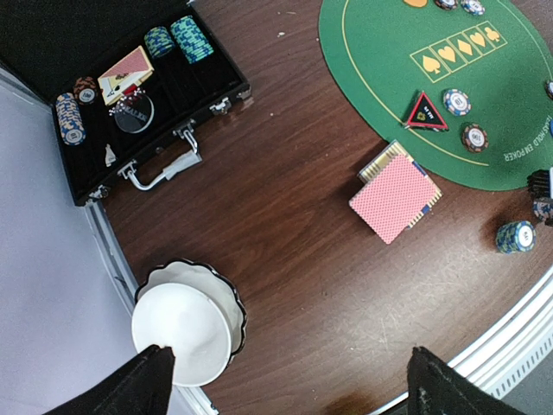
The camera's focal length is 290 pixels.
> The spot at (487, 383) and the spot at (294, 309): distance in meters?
0.317
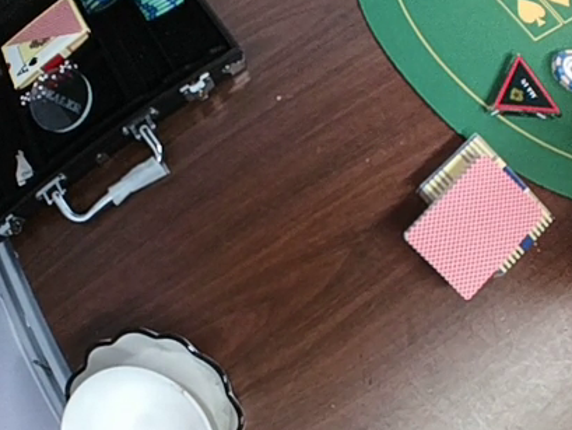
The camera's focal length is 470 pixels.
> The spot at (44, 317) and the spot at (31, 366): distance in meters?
0.057
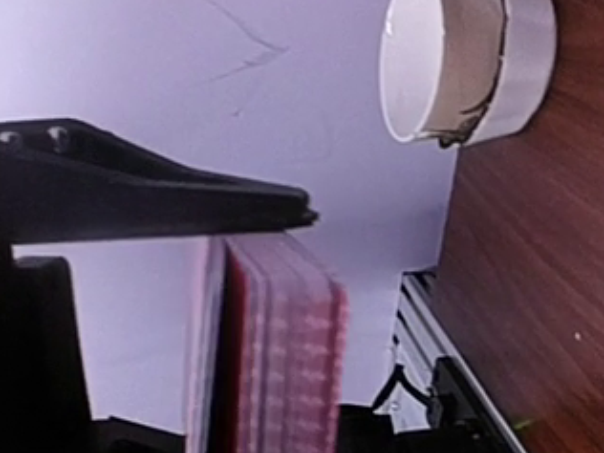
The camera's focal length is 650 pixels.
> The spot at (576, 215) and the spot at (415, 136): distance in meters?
0.112
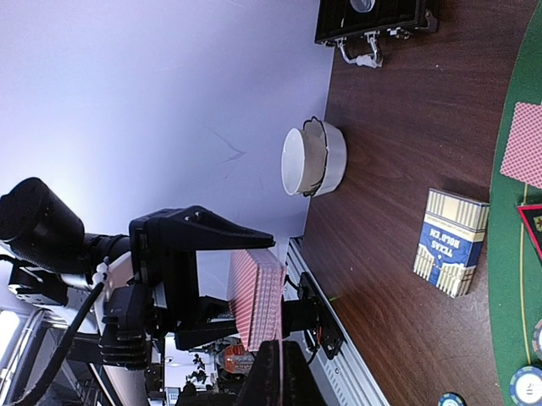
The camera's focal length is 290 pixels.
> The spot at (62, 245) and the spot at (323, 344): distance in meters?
0.469
